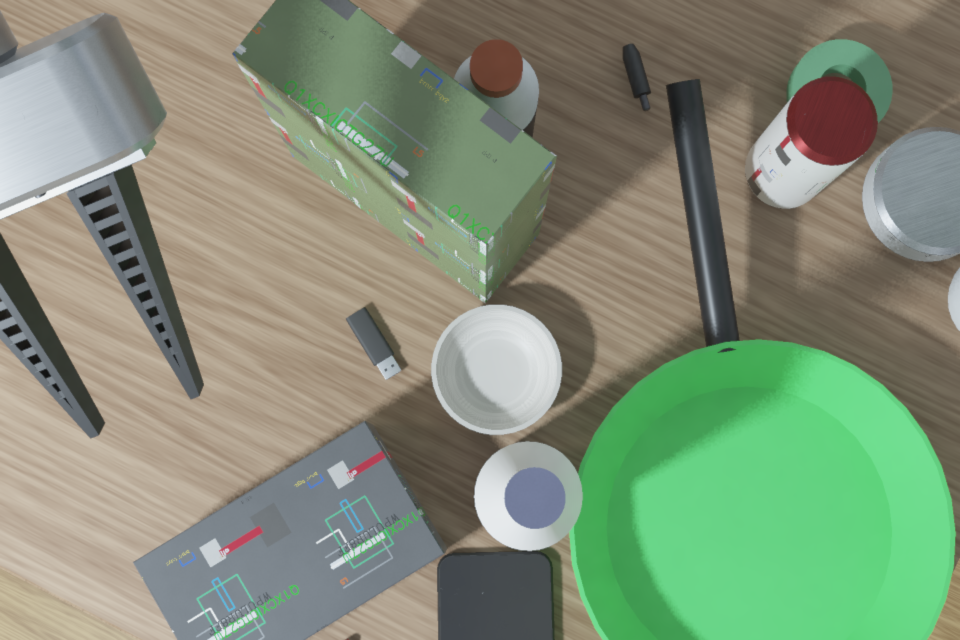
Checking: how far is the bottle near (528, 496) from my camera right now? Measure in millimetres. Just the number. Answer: 662
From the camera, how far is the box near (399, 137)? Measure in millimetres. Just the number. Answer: 691
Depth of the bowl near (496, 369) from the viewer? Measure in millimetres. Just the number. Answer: 897
